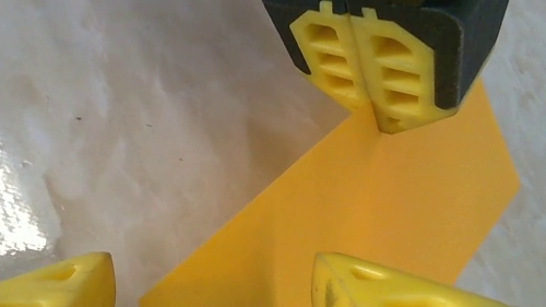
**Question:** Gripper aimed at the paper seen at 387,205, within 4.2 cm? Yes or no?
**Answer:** No.

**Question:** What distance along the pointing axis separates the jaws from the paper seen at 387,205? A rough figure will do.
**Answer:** Approx. 2 in.

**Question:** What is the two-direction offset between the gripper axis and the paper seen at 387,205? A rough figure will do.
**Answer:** Right: 2 in and down: 1 in.

